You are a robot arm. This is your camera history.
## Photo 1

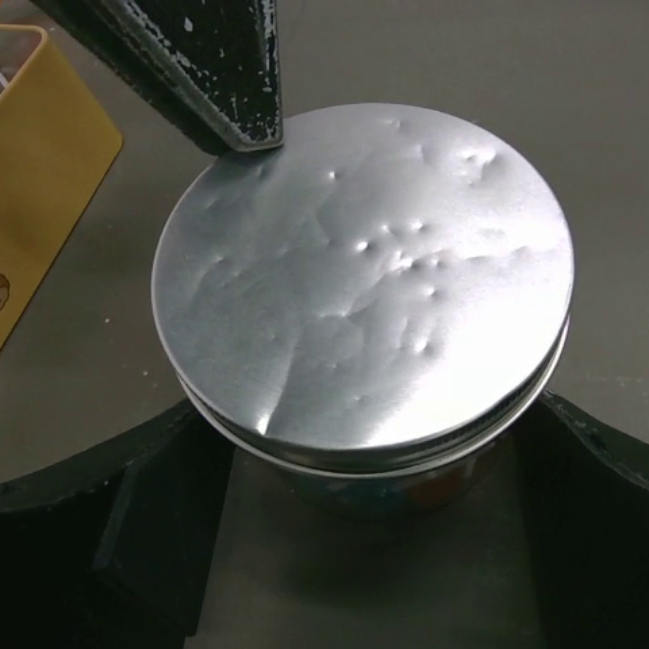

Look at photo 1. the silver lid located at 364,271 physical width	3.2 inches
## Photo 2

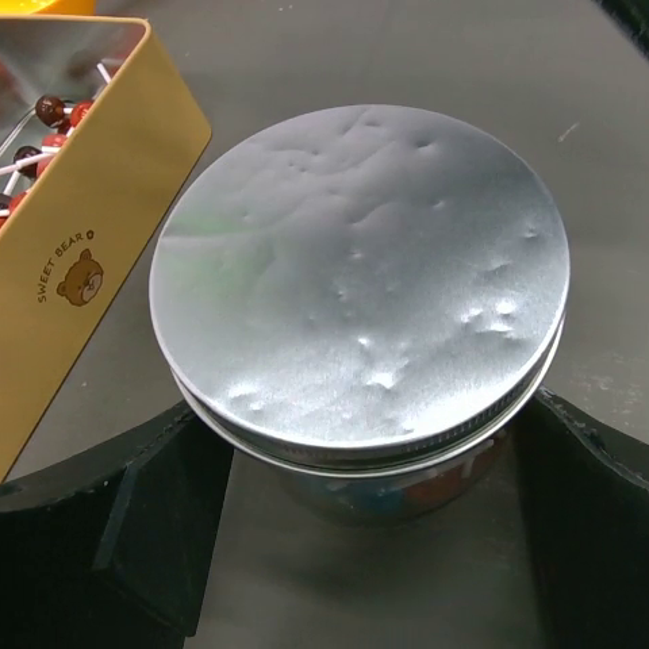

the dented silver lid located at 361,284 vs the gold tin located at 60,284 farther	the gold tin
